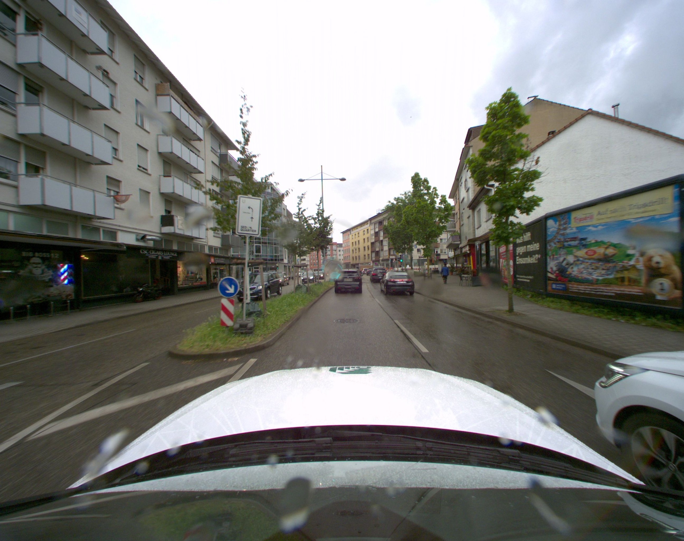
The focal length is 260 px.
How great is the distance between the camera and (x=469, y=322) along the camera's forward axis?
23.5 feet

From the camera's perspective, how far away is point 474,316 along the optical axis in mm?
8146

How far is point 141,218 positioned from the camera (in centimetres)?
1640

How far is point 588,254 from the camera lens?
286 inches

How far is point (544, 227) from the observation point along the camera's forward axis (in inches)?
347

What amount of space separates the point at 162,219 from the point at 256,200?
16453mm

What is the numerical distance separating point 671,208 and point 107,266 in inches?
858

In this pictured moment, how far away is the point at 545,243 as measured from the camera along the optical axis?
8801mm

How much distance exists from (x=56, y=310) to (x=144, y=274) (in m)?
5.02

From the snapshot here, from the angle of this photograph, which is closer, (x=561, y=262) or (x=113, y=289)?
(x=561, y=262)

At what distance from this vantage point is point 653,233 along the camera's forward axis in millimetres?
5681

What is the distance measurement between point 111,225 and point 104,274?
107 inches

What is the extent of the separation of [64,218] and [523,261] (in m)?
21.1

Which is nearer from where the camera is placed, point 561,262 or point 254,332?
point 254,332

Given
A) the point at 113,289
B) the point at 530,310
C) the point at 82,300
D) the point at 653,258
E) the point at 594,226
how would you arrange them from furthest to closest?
the point at 113,289
the point at 82,300
the point at 530,310
the point at 594,226
the point at 653,258

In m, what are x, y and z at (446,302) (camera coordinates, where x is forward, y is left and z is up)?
(11.51, -4.46, -1.49)

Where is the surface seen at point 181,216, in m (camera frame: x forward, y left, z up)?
(20.47, 13.19, 4.15)

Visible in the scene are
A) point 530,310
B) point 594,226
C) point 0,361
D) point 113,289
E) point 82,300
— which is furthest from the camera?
point 113,289

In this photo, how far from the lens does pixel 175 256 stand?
1622cm

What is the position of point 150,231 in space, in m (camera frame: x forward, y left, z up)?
(17.08, 13.13, 2.49)

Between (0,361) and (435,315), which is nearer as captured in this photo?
(0,361)

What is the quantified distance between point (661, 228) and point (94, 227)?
21.5 meters

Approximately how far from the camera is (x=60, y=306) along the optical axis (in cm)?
1197
